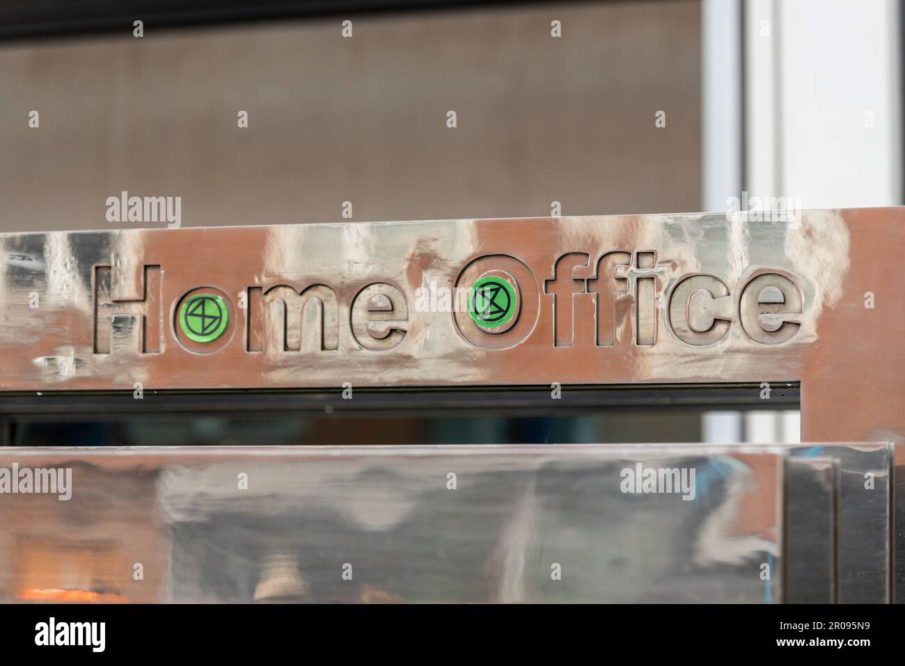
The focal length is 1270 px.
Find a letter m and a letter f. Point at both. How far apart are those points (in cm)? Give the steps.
Letter m: pixel (293, 319), depth ~ 120.9 cm
Letter f: pixel (566, 294), depth ~ 117.8 cm
Gap in the image plane ~ 25.7 cm
Depth gap = 120.9 - 117.8 = 3.1 cm
Straight-line distance = sqrt(gap in the image plane**2 + depth gap**2) = sqrt(25.7**2 + 3.1**2) = 25.9 cm
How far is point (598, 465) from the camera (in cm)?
114.3
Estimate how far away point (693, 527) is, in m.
1.130
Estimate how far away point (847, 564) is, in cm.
112.7
